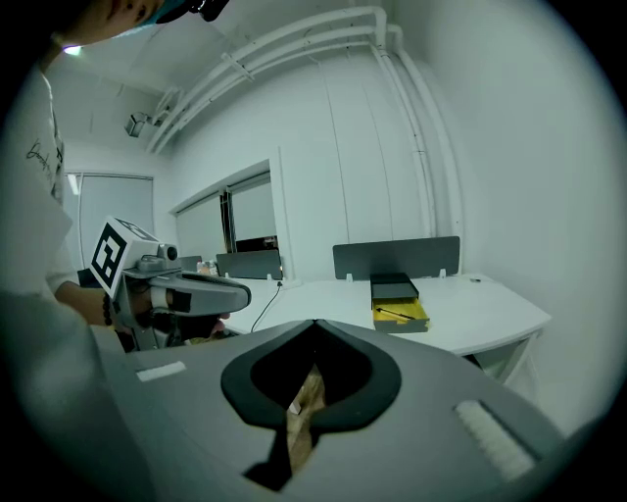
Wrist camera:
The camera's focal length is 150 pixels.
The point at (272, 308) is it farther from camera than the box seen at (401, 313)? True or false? true
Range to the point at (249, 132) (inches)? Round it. Maybe 46 in.
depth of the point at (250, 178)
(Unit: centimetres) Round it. Approximately 139 cm.
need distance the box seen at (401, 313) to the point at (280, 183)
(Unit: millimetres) About 1158 mm, straight-line.
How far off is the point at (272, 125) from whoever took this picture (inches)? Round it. It's about 42 in away.
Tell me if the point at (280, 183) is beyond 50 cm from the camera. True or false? true
